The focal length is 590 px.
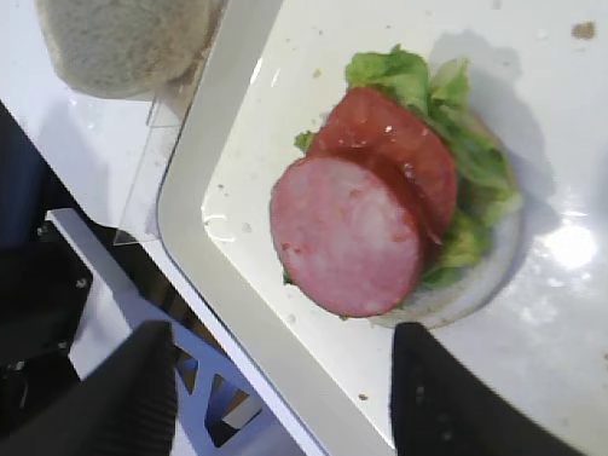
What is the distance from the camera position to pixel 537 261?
21.2 cm

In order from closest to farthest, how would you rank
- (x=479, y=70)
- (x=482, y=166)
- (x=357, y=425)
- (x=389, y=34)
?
(x=482, y=166)
(x=479, y=70)
(x=389, y=34)
(x=357, y=425)

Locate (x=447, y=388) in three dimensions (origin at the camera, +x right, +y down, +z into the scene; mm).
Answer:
(22, 24, 92)

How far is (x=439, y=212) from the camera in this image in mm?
193

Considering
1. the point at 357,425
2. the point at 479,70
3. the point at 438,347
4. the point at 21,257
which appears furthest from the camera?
the point at 21,257

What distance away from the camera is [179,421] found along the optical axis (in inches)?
21.02

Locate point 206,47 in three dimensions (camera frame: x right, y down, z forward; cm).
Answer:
(-5.1, -9.4, 30.3)

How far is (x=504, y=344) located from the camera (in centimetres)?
22.4

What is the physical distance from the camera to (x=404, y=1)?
0.232 meters

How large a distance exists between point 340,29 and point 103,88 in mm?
124

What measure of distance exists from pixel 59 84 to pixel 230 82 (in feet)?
0.670

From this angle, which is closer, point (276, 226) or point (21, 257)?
point (276, 226)

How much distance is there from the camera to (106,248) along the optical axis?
50.9 cm

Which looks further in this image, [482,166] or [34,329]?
[34,329]

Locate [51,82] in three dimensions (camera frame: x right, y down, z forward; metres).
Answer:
(-0.191, -0.110, 0.438)

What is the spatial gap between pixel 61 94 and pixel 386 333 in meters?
0.311

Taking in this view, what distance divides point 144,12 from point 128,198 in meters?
0.144

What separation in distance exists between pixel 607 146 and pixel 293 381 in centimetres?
16.5

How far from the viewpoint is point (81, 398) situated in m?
0.088

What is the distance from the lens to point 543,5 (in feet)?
0.652

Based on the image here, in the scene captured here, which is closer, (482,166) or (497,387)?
(482,166)

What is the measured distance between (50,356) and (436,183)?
447 mm

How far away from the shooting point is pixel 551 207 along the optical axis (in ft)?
0.676
